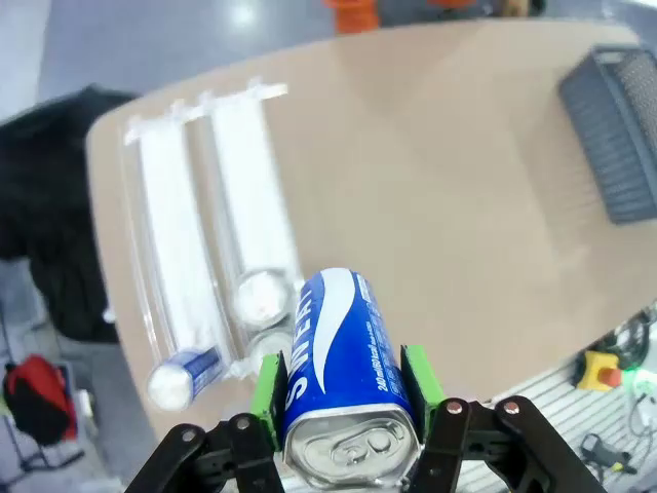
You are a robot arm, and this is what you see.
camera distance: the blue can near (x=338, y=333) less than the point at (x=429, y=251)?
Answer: Yes
